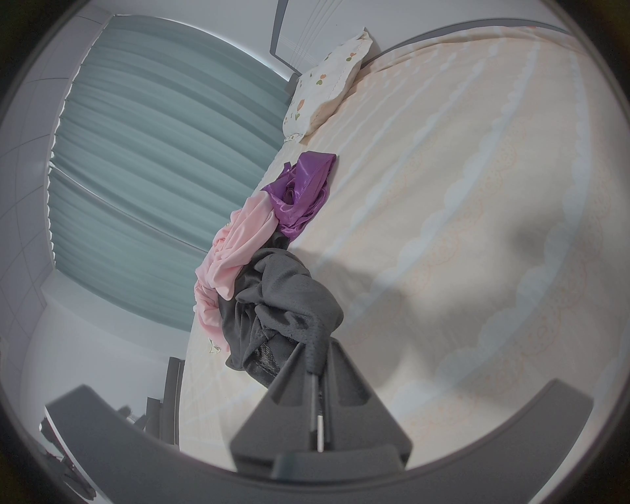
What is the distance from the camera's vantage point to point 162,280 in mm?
1599

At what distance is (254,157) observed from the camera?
1.269 metres

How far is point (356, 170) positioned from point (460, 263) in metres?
0.175

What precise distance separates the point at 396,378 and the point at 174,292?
2.501m

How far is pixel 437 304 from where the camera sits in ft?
0.280

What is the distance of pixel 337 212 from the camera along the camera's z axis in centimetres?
20.7

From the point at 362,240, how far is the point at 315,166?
0.478 ft

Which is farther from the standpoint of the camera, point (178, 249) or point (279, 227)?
point (178, 249)

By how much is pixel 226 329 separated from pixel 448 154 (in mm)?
375

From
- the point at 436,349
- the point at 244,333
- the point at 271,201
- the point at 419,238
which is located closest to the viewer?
the point at 436,349

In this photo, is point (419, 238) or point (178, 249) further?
point (178, 249)

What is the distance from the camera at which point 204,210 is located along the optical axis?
4.480ft

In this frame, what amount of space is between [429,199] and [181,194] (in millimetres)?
1737

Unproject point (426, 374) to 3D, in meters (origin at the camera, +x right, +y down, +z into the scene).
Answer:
(0.063, 0.069, 0.072)

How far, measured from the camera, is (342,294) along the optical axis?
149 mm

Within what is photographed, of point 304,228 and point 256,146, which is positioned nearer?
point 304,228

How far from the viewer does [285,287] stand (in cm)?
12.0

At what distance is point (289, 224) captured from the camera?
257 mm

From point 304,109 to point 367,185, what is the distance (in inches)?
18.92

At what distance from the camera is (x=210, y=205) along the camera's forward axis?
136.1 cm

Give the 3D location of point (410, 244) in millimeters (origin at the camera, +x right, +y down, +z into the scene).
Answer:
(72, -6, 116)

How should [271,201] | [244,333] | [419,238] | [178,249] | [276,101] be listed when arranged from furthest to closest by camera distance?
[178,249]
[276,101]
[271,201]
[244,333]
[419,238]

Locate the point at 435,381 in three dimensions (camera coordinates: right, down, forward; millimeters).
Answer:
(66, 70, 66)
